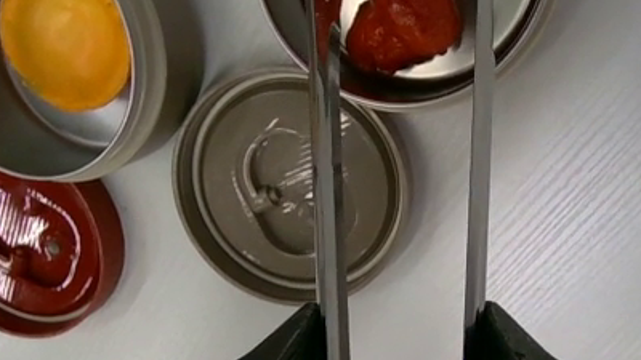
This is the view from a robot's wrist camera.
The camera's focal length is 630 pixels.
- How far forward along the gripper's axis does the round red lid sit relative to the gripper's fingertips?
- 13 centimeters
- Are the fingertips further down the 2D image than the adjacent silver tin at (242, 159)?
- yes
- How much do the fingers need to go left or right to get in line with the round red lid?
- 21 centimeters left
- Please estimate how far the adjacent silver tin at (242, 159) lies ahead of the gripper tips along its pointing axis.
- 14 centimeters
